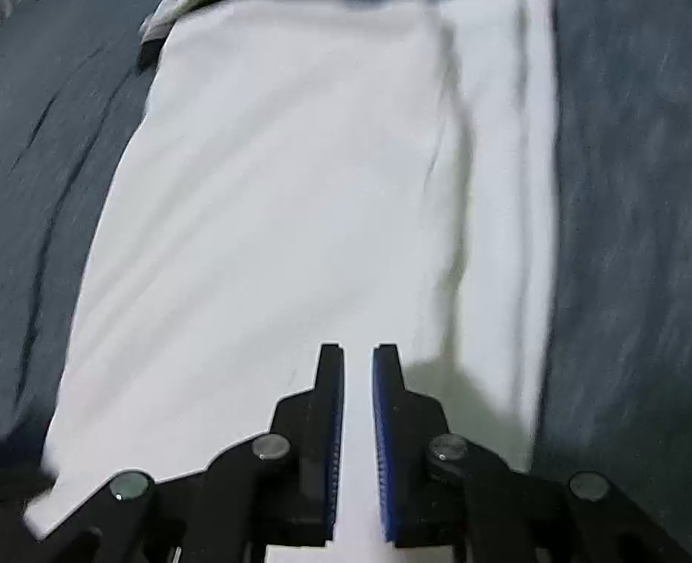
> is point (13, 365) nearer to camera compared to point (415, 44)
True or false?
false
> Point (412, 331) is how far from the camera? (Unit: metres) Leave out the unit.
0.159
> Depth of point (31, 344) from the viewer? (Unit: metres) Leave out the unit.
0.273
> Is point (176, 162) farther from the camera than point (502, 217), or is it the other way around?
point (176, 162)
